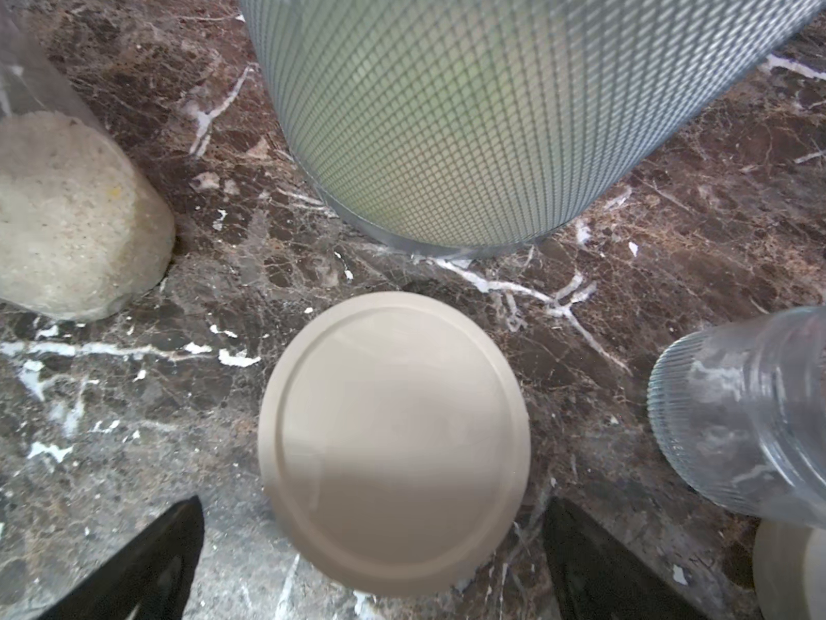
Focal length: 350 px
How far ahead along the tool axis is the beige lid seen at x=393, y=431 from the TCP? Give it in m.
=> 0.014
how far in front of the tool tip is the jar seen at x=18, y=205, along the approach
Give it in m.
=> 0.056
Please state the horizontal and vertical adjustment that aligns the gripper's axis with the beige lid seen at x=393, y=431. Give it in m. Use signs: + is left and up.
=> [-0.006, 0.016]
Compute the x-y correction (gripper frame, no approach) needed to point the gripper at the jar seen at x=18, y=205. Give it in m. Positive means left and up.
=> [0.119, 0.068]
